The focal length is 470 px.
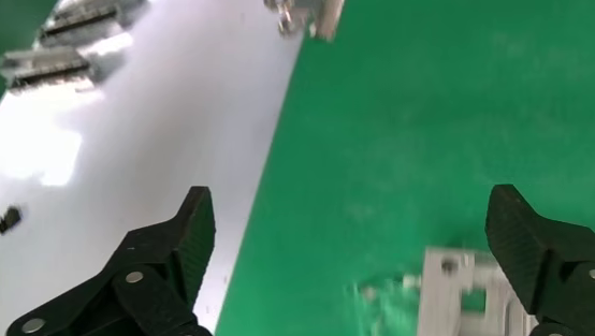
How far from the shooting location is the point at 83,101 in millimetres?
530

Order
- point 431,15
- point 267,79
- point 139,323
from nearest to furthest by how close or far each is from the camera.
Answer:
point 139,323 < point 431,15 < point 267,79

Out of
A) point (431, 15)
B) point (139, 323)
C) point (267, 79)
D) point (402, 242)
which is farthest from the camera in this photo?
point (267, 79)

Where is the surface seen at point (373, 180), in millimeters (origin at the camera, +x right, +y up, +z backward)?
(44, -8, -271)

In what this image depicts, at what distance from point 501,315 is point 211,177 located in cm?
27.9

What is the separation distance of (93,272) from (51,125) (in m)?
0.202

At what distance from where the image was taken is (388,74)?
12.02 inches

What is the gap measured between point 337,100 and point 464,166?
94 millimetres

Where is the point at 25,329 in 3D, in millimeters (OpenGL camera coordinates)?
(-56, -33, -97)

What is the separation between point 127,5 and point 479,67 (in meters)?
0.456

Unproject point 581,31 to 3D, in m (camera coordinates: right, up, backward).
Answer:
(0.173, 0.083, -0.277)

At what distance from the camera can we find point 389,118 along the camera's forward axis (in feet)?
0.948

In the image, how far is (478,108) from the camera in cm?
27.3

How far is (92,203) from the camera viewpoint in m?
0.454

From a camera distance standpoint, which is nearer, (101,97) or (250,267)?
(250,267)

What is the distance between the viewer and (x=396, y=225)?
25.3 centimetres

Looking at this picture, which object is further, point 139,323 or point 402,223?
point 402,223

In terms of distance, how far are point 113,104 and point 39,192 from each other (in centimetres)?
11.7

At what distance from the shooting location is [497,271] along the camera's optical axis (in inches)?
8.81

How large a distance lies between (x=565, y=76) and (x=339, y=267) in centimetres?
17.2

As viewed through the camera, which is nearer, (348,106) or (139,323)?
(139,323)

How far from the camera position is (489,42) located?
293 millimetres

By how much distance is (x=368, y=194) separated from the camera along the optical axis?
0.268 metres
